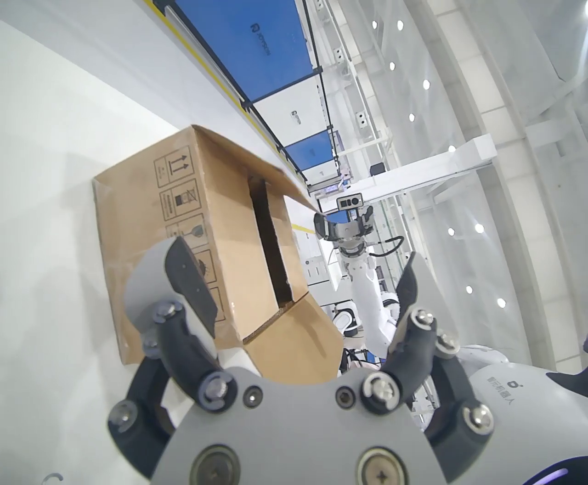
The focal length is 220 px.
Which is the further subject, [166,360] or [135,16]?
[135,16]

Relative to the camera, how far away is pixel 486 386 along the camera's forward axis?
0.39 metres

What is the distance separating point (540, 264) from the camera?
3.47 m

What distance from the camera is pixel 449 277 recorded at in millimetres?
5673

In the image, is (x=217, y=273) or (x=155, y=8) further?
(x=155, y=8)

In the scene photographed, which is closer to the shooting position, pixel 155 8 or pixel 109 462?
pixel 109 462

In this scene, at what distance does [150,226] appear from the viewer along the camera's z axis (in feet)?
0.80

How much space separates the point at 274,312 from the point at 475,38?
5723mm

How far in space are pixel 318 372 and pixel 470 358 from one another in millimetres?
498

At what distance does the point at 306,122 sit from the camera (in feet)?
11.58

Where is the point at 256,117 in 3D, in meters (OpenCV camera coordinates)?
(-0.676, -1.923, 3.344)

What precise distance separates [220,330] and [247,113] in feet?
11.38

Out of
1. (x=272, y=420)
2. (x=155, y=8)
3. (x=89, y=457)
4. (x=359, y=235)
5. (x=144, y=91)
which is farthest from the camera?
(x=155, y=8)

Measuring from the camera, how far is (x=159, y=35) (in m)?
1.52

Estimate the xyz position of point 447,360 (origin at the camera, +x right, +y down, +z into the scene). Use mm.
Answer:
(51, 42, 74)

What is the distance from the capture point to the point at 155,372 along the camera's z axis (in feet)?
0.25

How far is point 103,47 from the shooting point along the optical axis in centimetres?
103.1

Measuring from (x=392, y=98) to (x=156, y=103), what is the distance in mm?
6024

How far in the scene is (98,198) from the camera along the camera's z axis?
26.5cm

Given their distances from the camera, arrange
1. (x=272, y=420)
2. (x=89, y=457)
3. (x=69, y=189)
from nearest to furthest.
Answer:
(x=272, y=420) → (x=89, y=457) → (x=69, y=189)

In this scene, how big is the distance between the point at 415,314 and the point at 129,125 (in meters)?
0.47

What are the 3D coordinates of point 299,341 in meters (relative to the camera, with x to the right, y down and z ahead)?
(0.000, 0.134, 0.295)

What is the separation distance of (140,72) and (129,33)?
0.864 ft
